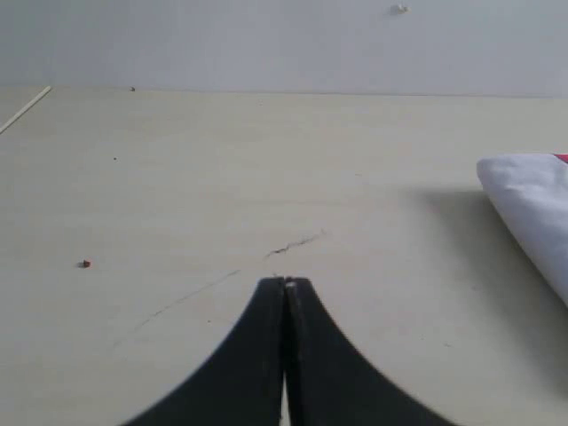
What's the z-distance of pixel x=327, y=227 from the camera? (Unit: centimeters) Approx. 41.0 centimeters
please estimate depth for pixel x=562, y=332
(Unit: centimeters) Approx. 31.7 centimeters
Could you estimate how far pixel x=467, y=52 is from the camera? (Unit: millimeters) Approx. 636 millimeters
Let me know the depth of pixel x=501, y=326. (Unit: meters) Approx. 0.321 meters
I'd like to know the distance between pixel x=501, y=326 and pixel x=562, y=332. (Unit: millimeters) Approx. 42 millimeters
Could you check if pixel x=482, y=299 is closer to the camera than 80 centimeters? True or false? True
